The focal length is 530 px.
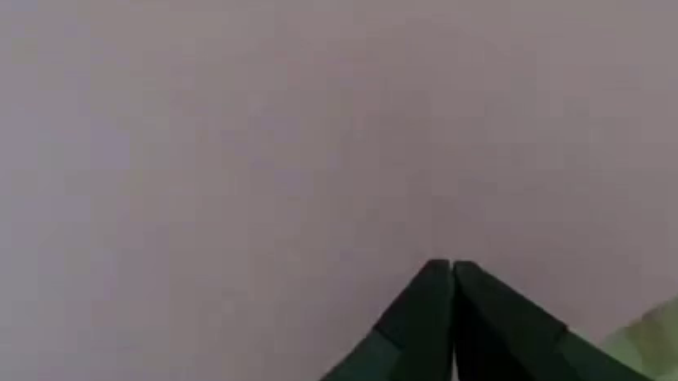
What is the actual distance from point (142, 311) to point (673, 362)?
11.4cm

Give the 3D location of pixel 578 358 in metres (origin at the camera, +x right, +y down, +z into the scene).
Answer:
(0.030, 0.021, 0.063)

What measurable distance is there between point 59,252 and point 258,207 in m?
0.044

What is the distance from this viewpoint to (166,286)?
11.9 centimetres

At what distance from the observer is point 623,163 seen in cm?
11.1

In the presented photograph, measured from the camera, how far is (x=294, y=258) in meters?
0.117

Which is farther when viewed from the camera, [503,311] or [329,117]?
[329,117]

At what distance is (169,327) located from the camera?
11.8 cm

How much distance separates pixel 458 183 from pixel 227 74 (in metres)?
0.057

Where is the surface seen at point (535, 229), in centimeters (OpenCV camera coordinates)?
(4.3, 0.8, 11.1)

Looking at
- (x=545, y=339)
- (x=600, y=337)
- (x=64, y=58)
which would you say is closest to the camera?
(x=545, y=339)

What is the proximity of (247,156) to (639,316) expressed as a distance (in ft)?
0.302

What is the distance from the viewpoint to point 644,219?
0.109 metres

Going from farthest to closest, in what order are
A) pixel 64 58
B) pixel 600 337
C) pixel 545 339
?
pixel 64 58, pixel 600 337, pixel 545 339

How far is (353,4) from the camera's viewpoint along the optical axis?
12.3 centimetres

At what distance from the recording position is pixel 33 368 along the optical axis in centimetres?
12.0

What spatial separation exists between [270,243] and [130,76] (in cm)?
5.0

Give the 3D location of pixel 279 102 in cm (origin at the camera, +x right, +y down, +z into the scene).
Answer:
(-1.3, -1.9, 12.2)

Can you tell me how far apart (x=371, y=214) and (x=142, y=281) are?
5.2 centimetres

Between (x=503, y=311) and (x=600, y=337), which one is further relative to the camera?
(x=600, y=337)

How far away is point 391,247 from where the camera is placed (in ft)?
0.375

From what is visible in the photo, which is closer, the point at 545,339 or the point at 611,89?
the point at 545,339

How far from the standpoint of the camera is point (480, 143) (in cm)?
11.5
